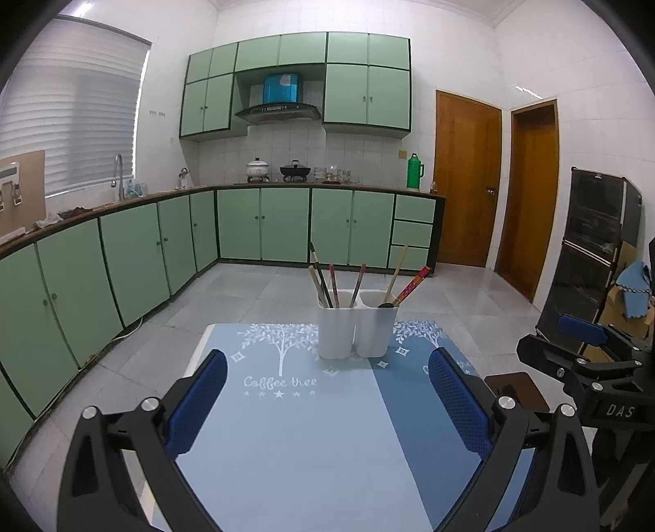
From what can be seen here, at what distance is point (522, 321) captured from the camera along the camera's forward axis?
1.559 metres

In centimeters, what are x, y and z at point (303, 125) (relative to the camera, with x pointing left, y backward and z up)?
(25.9, -236.8, 166.0)

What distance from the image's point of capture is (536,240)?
1.915 m

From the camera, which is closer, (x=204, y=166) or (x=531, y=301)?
(x=531, y=301)

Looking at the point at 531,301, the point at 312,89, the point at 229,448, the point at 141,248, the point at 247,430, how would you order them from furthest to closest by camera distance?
the point at 312,89
the point at 531,301
the point at 141,248
the point at 247,430
the point at 229,448

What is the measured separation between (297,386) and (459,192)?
2852mm

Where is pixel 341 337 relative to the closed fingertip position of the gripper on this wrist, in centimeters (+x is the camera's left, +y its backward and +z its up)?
(-2.7, -34.0, -7.9)

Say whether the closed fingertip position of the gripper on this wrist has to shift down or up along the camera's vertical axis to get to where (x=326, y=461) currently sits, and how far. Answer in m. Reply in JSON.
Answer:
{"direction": "down", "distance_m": 0.221}

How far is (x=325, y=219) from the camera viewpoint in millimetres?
2203

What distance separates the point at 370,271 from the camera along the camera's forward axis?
92.65 inches

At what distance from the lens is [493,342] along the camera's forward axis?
1348 millimetres

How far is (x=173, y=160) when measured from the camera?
6.833 ft

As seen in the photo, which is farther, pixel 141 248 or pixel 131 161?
pixel 131 161

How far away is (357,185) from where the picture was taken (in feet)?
6.971

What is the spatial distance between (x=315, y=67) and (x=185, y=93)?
1430 millimetres

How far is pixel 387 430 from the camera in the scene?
0.332 m

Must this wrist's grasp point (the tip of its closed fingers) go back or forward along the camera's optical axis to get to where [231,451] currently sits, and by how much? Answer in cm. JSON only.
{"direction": "forward", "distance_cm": 14.7}

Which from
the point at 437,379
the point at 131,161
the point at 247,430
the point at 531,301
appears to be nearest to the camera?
the point at 437,379

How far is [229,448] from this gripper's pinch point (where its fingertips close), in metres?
0.297

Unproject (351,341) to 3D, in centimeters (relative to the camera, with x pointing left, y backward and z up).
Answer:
(-4.9, -48.9, -12.6)

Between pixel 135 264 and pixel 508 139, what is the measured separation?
12.459 feet

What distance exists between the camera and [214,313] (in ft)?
5.103

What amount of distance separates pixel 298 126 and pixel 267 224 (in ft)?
3.890

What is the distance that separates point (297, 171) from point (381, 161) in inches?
36.13

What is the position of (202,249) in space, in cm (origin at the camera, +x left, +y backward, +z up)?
(113.8, -207.1, 25.7)

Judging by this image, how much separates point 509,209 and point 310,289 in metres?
2.479

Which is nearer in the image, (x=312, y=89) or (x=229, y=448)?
(x=229, y=448)
